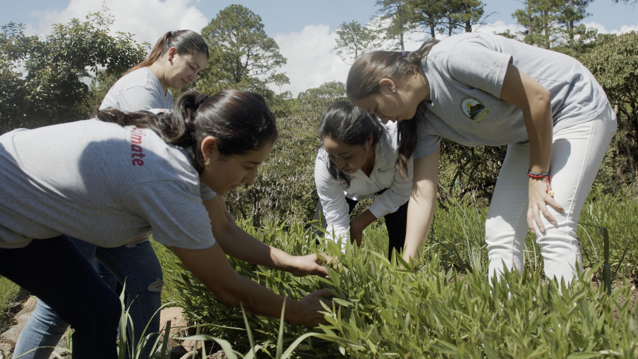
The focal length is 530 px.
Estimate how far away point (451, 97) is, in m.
1.637
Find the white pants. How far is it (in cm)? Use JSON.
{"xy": [567, 193], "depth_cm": 150.0}
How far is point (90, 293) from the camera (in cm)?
137.0
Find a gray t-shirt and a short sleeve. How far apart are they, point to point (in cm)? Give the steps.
Gray t-shirt: at (482, 84), depth ~ 151.7 cm
Short sleeve: at (173, 213), depth ~ 121.7 cm
Gap in the image plane ~ 88.2 cm
Depth gap = 151.7 - 121.7 = 30.0 cm
Distance = sqrt(gap in the image plane**2 + depth gap**2) = sqrt(88.2**2 + 30.0**2) = 93.2 cm
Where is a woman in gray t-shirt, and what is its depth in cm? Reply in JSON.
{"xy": [495, 115], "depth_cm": 161.4}
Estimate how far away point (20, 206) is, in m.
1.261
